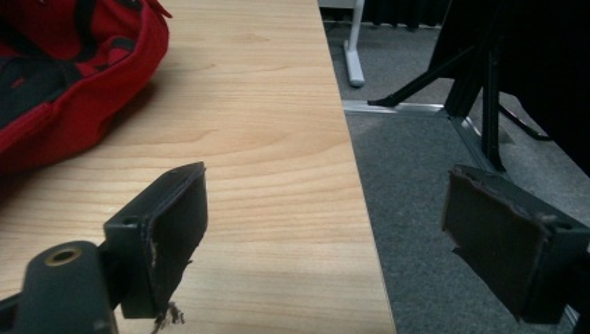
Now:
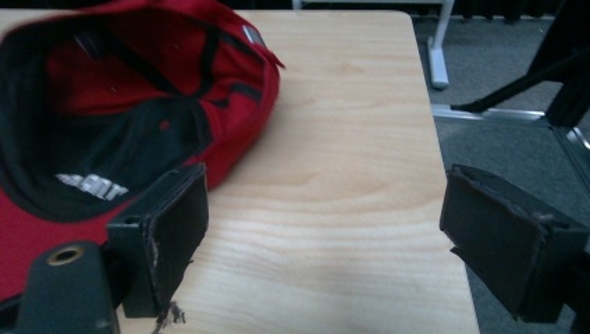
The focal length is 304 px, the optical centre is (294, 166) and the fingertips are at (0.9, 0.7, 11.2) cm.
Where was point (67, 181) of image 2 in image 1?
out of view
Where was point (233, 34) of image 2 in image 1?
out of view
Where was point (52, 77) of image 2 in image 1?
out of view
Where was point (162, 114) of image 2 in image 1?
[18, 72]
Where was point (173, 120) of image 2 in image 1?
[32, 76]
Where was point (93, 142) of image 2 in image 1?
out of view
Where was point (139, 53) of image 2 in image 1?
out of view
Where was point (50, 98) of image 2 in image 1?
out of view
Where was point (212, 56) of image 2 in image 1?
[90, 13]
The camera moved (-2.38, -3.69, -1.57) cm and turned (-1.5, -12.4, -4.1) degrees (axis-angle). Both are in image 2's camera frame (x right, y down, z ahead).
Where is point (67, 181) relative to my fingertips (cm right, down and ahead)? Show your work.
Same point in image 1: out of view, so can't triangulate
Depth ≈ 22.2 cm
Right of the camera ≈ -16.8 cm
Down from the camera ≈ 1.1 cm
Offset = (right, down, depth) - fingertips = (-16.8, 1.1, 22.2) - (0.9, 0.7, 11.2) = (-17.7, 0.4, 11.0) cm
Between the fingers? no
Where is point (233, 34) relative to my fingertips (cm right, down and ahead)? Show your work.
Same point in image 1: out of view, so can't triangulate
Depth ≈ 25.2 cm
Right of the camera ≈ -5.1 cm
Down from the camera ≈ -11.1 cm
Offset = (right, down, depth) - fingertips = (-5.1, -11.1, 25.2) - (0.9, 0.7, 11.2) = (-6.0, -11.8, 14.0) cm
Between the fingers? no
